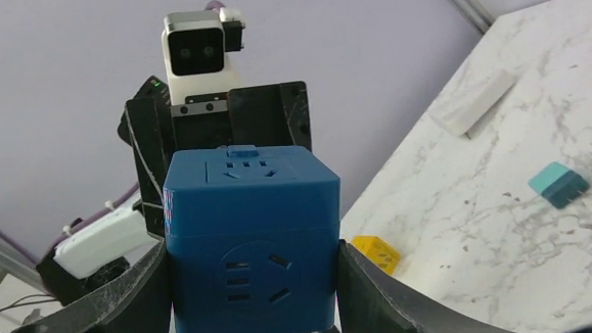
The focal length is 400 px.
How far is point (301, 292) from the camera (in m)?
0.137
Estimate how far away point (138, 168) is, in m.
0.303
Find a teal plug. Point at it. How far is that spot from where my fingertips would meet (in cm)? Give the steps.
Where the fingertips would meet: at (257, 250), depth ≈ 14.9 cm
Teal plug: at (558, 184), depth ≈ 44.9 cm
Ahead = object depth − fingertip depth = 44.9 − 14.9 = 30.0 cm
Right of the fingertips ≈ 33.7 cm
Down from the fingertips ≈ -3.3 cm
Straight-line distance = √(ahead² + right² + down²) = √(30.0² + 33.7² + (-3.3)²) = 45.2 cm
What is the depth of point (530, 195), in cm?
50.5
